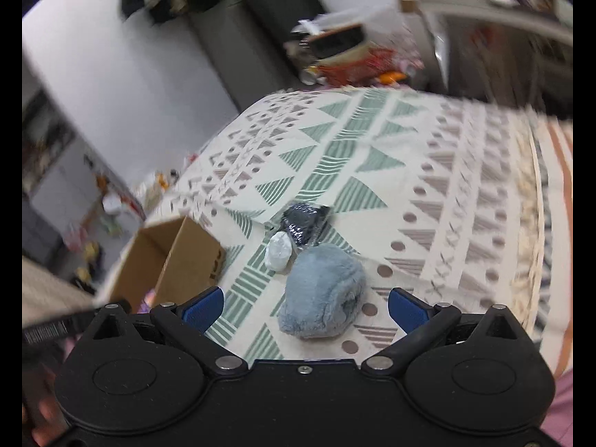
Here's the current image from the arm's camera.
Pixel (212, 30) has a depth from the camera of 1.12 m.
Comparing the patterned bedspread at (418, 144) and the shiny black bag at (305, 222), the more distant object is the patterned bedspread.
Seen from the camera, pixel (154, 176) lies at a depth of 1.19 m.
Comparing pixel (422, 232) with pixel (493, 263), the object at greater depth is pixel (422, 232).
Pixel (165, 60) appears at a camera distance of 1.13 m.
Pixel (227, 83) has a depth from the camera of 1.49 m.
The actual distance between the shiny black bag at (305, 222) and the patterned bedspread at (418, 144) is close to 0.23 m.
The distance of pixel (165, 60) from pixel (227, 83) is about 0.48 m.
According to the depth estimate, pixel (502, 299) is 0.20 m from the camera.
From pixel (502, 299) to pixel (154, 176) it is 1.46 m.
